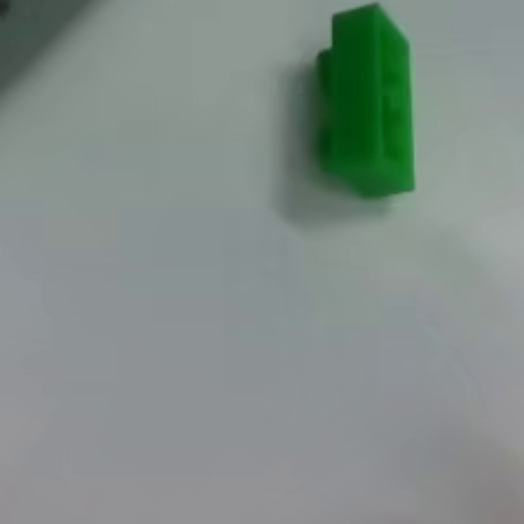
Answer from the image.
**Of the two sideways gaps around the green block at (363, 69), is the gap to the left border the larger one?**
yes

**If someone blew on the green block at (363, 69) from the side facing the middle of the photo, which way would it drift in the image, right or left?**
right

